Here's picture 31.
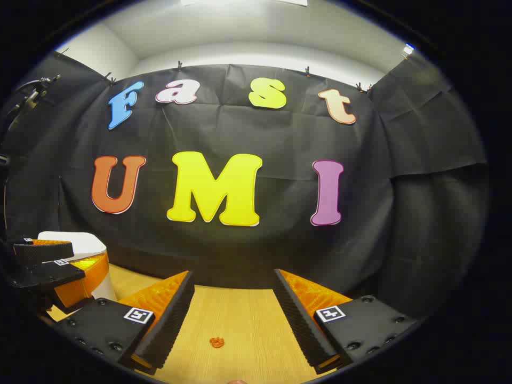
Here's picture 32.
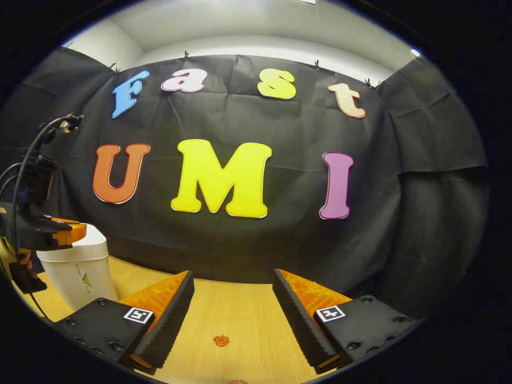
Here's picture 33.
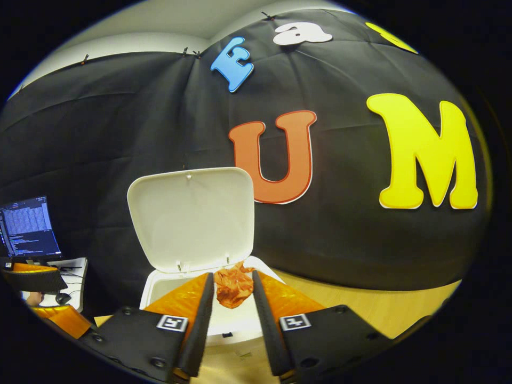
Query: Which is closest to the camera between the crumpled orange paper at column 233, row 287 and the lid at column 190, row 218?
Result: the crumpled orange paper
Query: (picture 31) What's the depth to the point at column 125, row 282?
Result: about 45.8cm
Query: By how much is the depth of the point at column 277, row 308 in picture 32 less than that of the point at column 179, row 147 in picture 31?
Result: 18.7cm
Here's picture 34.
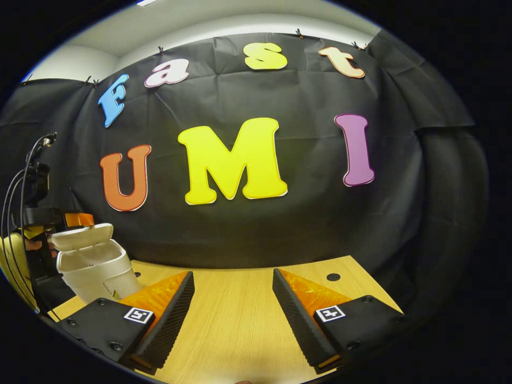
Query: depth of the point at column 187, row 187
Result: about 57.1cm
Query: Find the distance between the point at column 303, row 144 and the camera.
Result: about 54.8cm
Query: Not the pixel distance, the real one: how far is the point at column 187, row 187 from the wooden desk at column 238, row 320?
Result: about 52.2cm
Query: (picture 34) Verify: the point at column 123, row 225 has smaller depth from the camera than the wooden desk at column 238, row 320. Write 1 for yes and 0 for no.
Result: 0
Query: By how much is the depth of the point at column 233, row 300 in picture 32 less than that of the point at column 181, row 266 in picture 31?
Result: 11.4cm
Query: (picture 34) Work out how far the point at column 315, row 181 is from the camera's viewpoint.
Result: about 56.0cm
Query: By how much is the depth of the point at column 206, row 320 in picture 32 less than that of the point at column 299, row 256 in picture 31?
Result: 30.2cm
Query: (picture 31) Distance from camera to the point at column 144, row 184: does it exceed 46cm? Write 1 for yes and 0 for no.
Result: 1
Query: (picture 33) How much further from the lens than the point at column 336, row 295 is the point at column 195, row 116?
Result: about 34.8cm
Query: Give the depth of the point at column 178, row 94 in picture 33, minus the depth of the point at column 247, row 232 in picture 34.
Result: 15.6cm
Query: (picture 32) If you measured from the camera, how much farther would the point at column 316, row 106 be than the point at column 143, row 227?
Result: about 12.1cm
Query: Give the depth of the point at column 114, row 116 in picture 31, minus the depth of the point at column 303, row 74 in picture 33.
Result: 23.2cm
